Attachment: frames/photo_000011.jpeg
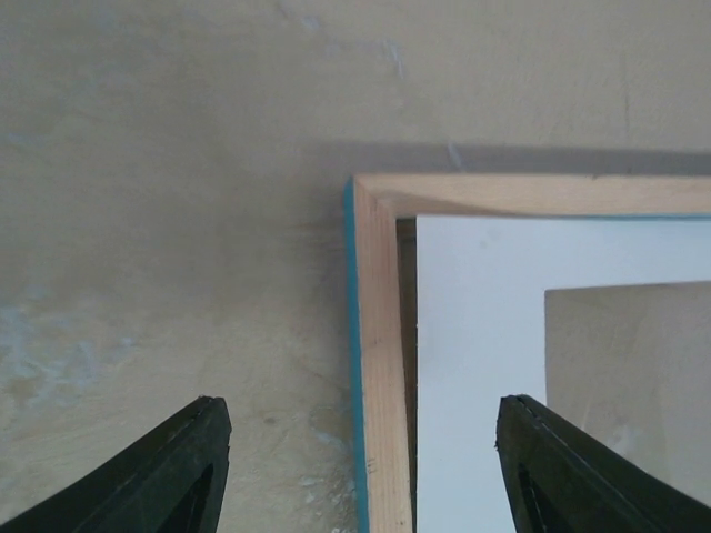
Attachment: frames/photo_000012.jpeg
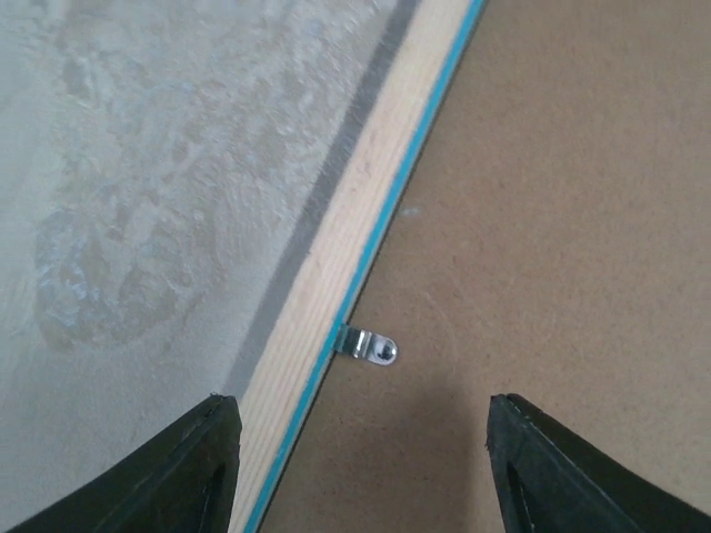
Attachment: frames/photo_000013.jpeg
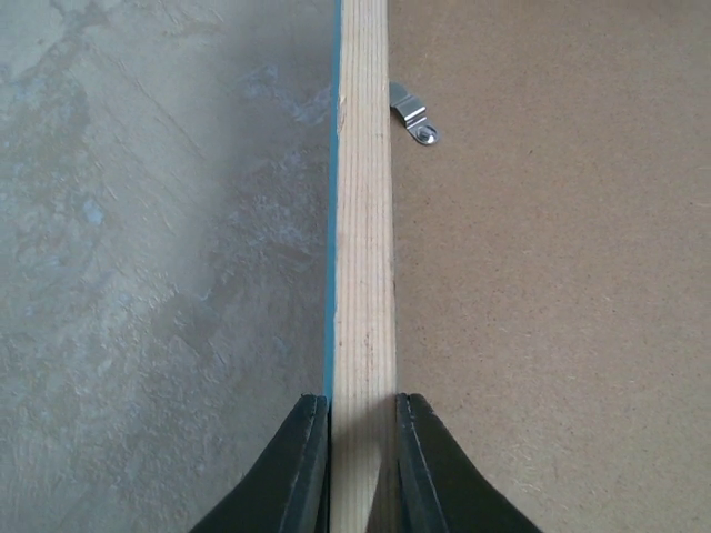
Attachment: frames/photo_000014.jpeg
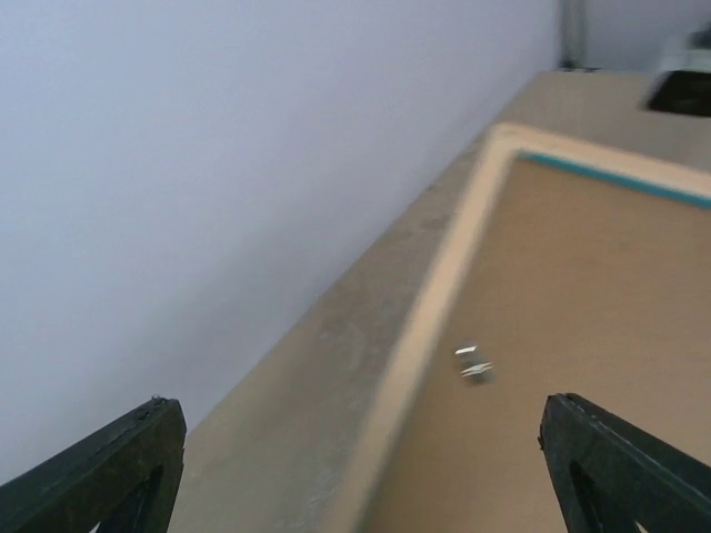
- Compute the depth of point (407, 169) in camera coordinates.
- About 52 cm
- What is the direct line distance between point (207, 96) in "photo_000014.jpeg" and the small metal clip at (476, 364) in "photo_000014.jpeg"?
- About 27 cm
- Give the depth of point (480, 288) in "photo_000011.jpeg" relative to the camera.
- About 16 cm
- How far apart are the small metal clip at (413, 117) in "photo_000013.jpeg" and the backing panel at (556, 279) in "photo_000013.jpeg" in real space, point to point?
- About 11 cm
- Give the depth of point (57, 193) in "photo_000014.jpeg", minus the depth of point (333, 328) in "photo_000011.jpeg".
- 13 cm
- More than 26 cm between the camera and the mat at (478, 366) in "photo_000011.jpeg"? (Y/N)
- N
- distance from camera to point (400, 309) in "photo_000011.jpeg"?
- About 16 cm
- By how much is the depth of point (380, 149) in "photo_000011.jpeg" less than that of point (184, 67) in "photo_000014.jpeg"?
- 14 cm
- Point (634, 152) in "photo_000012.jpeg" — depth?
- About 12 cm
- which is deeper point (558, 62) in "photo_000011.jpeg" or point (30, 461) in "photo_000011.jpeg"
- Point (558, 62) in "photo_000011.jpeg"
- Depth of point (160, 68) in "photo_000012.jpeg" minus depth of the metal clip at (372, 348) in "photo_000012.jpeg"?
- About 5 cm
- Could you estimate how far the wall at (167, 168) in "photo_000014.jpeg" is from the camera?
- About 33 cm
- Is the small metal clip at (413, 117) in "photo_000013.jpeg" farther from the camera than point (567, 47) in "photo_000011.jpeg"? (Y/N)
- Y
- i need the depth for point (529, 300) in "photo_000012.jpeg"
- About 11 cm
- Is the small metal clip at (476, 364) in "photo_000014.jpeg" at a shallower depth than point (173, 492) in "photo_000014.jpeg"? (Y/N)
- N
